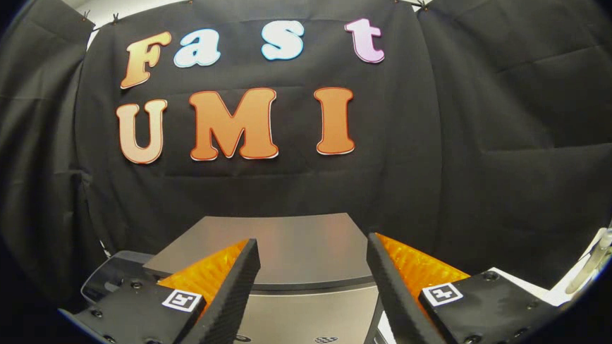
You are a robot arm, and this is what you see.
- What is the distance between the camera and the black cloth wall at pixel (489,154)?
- 80.9 centimeters.
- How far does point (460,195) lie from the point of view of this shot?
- 97.8 centimeters.
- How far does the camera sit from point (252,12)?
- 84.8 centimeters.
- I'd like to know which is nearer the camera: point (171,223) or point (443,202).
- Point (171,223).
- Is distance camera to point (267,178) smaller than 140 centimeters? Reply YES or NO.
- YES.
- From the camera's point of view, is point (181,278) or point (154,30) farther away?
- Point (154,30).
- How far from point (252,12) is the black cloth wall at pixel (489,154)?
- 143.1 centimeters.
